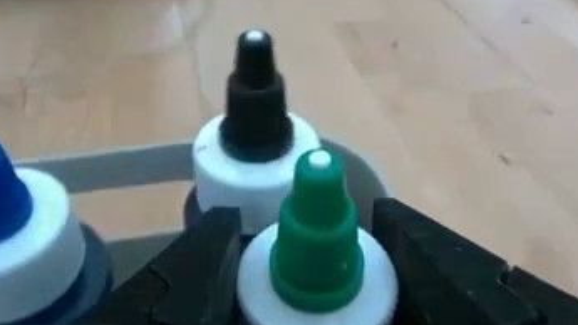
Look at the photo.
Input: In terms of distance to the camera, which is greater: point (203, 205) or point (34, 24)?
Output: Point (34, 24)
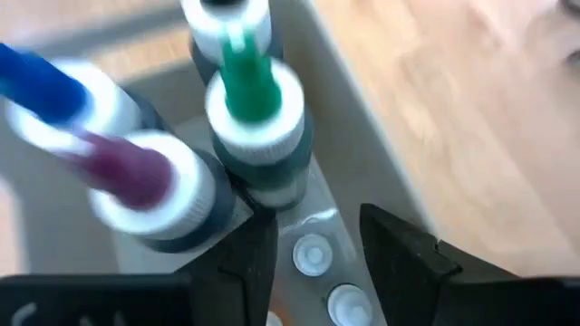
Input: In terms of distance to the camera, which is greater: point (13, 263) or point (172, 281)?
Output: Point (13, 263)
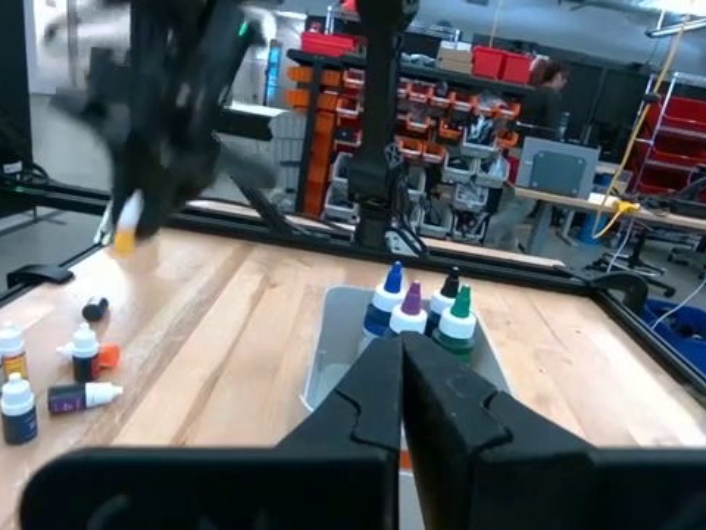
Input: In terms of distance to the camera, which is greater: point (686, 195) or point (406, 258)?
Output: Point (686, 195)
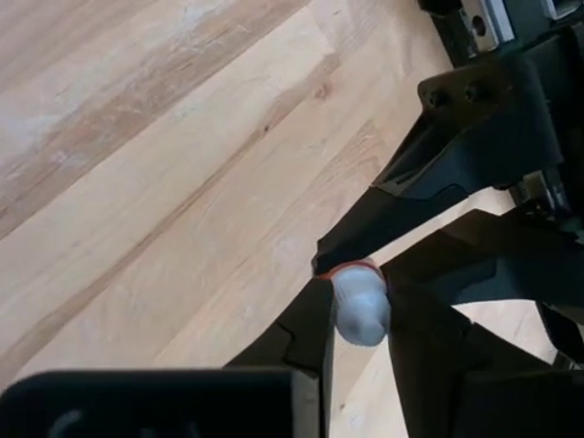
Input: In terms of distance to the camera, which is greater: point (3, 207) or point (478, 225)?
Output: Point (3, 207)
